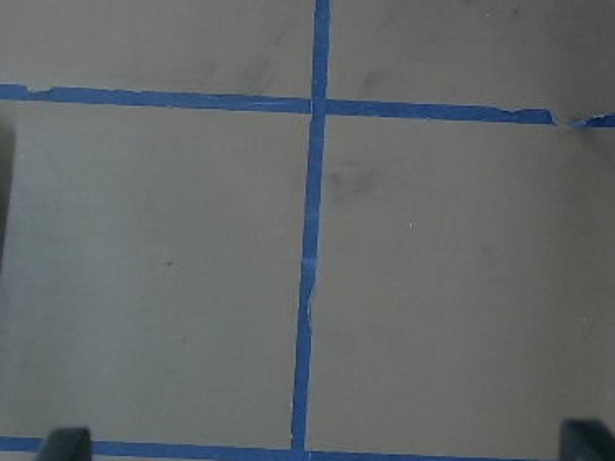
Q: From the camera, how far is the spot at (314, 253)?
A: approx. 511 mm
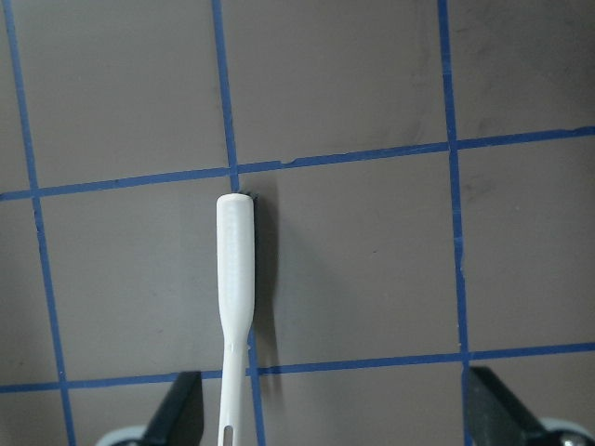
Q: From the camera, how far is the spot at (328, 399)?
A: approx. 508 mm
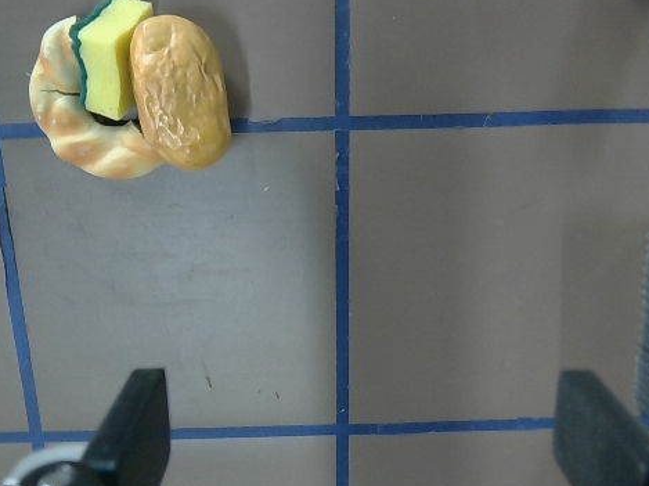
Q: From the camera, how far is the spot at (316, 355)?
A: approx. 472 mm
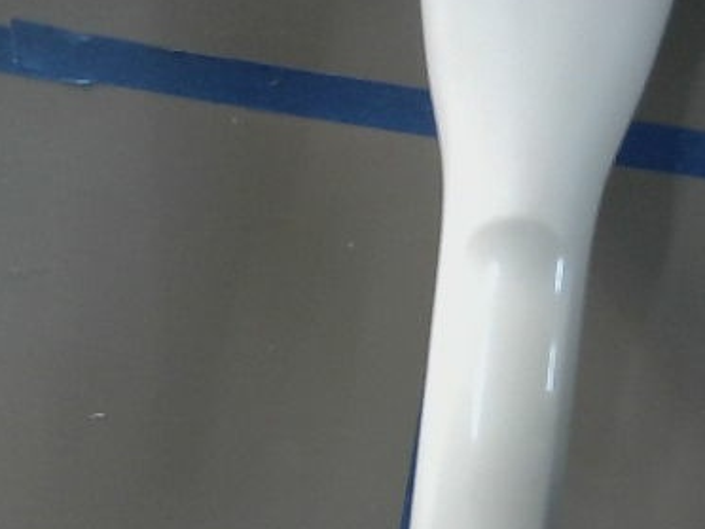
Q: From the camera, how far is the spot at (290, 156)?
A: approx. 190 mm
